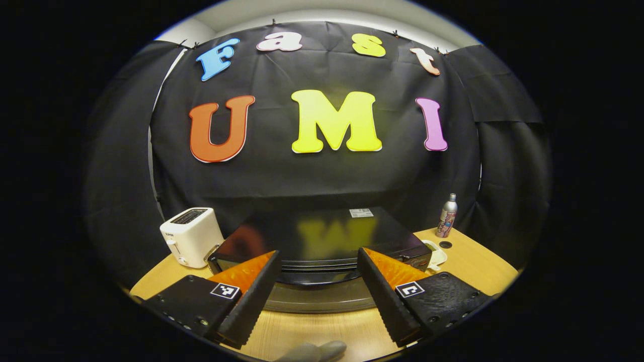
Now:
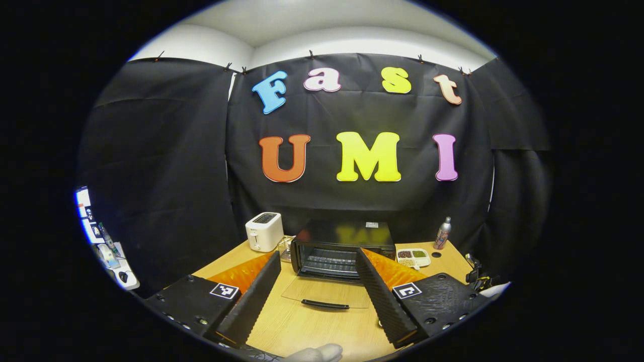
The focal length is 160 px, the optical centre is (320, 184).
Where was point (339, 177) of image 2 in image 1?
[296, 147]
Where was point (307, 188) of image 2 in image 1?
[250, 168]
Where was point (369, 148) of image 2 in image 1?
[337, 108]
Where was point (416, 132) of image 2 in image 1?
[395, 95]
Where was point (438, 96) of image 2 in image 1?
[416, 64]
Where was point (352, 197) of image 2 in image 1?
[316, 176]
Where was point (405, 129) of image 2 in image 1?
[381, 91]
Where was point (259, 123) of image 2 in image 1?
[193, 92]
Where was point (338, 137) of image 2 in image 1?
[293, 95]
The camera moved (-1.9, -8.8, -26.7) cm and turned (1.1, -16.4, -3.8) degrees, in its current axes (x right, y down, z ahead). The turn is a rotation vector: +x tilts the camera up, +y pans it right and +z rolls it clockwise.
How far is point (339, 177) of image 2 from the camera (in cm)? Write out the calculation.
Same point in image 1: (296, 147)
Lens distortion: too large to triangulate
Estimated depth ≈ 79.8 cm
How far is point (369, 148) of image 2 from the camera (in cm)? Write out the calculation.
Same point in image 1: (337, 108)
Lens distortion: too large to triangulate
Estimated depth ≈ 75.7 cm
